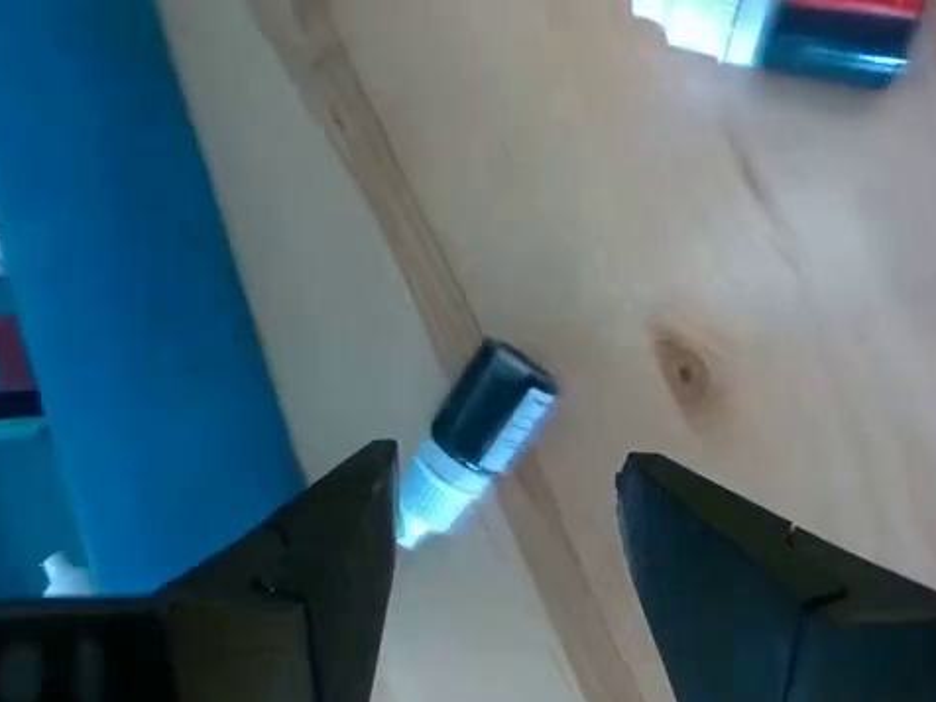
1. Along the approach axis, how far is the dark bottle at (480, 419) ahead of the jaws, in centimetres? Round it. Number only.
2
